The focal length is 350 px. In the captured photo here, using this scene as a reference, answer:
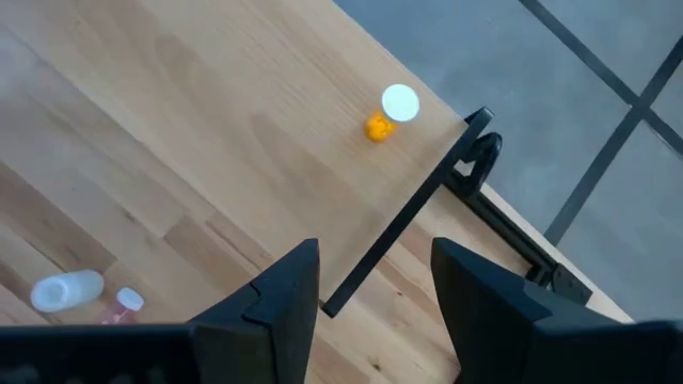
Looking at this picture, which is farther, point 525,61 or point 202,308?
point 525,61

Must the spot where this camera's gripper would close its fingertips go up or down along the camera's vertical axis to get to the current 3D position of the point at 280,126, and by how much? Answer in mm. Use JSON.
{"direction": "up", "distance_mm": 72}

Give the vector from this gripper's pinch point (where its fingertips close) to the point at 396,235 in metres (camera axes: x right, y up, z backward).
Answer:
(0.025, -0.012, -0.144)

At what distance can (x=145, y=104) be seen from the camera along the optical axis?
26.2 centimetres

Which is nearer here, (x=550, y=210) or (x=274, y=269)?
(x=274, y=269)

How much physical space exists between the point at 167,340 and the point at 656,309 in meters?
2.03

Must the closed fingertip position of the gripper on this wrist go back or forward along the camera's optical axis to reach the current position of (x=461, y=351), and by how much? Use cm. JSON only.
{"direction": "back", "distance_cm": 2.3}

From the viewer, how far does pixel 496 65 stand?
1501 millimetres

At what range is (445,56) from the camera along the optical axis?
145.7 cm

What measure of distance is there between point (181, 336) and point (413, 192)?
0.27 m

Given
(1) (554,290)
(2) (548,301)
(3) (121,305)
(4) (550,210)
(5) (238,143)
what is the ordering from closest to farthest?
(2) (548,301) → (5) (238,143) → (3) (121,305) → (1) (554,290) → (4) (550,210)

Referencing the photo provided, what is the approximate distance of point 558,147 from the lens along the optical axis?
59.20 inches

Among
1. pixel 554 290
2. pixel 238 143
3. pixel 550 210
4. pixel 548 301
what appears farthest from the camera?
pixel 550 210

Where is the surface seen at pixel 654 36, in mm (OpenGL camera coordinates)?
(1524, 778, -1707)

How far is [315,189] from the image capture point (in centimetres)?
27.7

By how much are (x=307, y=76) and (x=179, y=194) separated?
0.22 m

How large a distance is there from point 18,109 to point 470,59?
4.899 feet

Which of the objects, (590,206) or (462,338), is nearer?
(462,338)

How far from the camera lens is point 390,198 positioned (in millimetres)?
287

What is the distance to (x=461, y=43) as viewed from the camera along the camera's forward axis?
1482mm

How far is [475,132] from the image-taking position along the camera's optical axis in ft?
0.92

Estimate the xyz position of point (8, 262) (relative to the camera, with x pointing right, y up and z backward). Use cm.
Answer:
(-35.5, -7.3, -35.7)

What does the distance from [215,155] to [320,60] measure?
0.389ft

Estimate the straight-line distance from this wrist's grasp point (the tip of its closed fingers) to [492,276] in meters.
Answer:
0.04

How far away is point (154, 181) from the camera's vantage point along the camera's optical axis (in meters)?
0.40

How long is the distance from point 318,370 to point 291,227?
0.23 metres

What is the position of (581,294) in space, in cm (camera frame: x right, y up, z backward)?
(31.6, -13.9, -46.6)
